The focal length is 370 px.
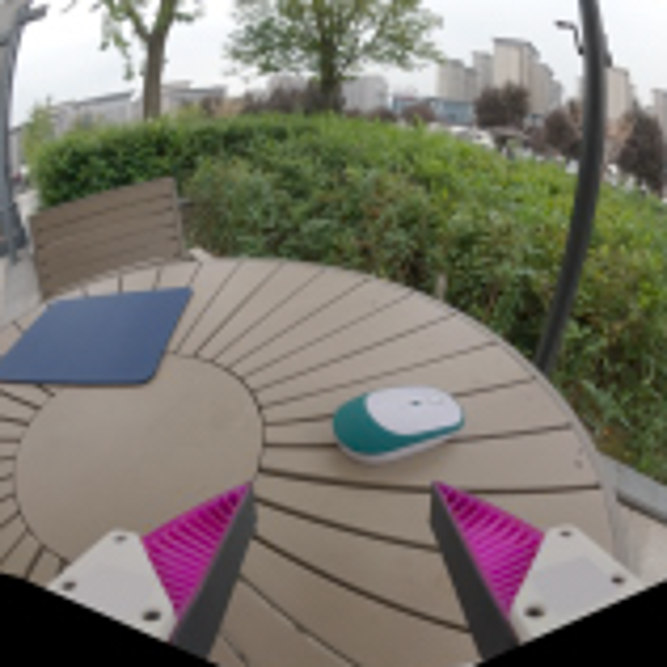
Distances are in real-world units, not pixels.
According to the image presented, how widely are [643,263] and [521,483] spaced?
1382mm

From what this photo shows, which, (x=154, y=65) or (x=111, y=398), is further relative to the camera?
(x=154, y=65)

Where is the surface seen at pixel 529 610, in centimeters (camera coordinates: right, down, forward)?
(4.6, 6.5, 5.9)

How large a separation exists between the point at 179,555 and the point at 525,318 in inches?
60.68

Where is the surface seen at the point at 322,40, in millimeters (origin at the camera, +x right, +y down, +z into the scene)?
(-222, -4731, 4501)

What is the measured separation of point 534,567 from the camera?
0.07 meters

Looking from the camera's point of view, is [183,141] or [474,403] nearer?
[474,403]

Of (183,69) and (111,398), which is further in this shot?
(183,69)

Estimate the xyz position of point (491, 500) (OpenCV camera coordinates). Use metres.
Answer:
(0.108, 0.114, 0.219)

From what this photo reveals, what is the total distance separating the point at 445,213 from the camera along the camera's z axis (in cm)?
176.1

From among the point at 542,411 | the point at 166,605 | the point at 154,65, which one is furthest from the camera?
the point at 154,65

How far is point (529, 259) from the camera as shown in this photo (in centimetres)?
125.9

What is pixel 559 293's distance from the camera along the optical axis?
0.66 m

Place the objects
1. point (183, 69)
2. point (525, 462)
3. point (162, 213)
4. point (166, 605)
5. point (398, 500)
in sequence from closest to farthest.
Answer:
point (166, 605) → point (398, 500) → point (525, 462) → point (162, 213) → point (183, 69)

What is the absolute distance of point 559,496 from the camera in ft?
0.70

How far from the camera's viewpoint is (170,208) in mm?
960

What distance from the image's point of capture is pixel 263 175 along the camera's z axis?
2.30m

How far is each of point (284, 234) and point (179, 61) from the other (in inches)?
160.60

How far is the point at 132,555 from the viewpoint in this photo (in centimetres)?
8.1

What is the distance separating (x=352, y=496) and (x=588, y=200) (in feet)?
2.17

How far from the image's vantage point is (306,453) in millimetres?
257

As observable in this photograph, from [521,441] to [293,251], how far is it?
2.13m

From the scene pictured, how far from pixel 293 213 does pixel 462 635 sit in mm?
2384
